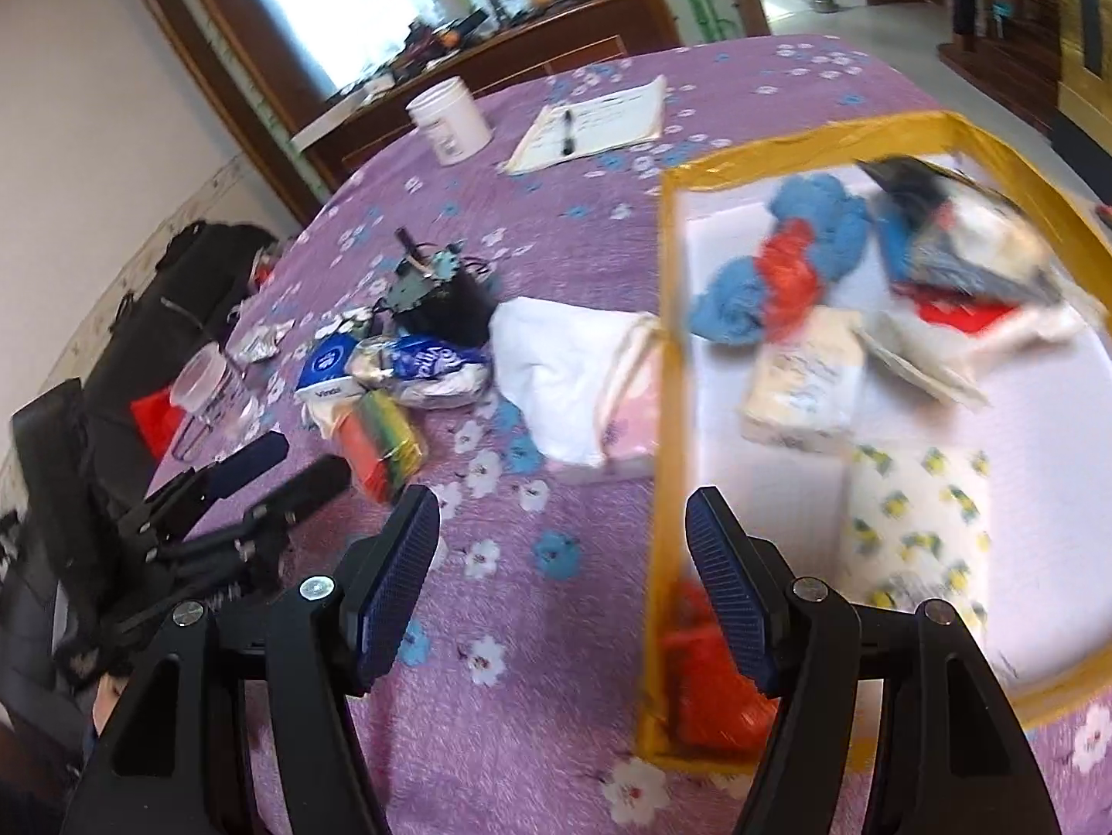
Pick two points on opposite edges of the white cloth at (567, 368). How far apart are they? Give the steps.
Real size ≈ 6.8 cm
Edges: (556, 461), (576, 306)
Apparent size = sqrt((576 - 556)^2 + (461 - 306)^2) = 156 px
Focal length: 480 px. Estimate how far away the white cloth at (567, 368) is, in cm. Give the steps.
Distance = focal length * real size / apparent size = 480 * 6.8 / 156 = 20.9 cm
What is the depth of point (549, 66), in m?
1.093
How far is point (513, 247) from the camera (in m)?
0.379
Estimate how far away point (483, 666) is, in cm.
17.0
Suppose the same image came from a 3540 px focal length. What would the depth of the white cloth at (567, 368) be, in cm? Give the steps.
Distance = focal length * real size / apparent size = 3540 * 6.8 / 156 = 154.3 cm
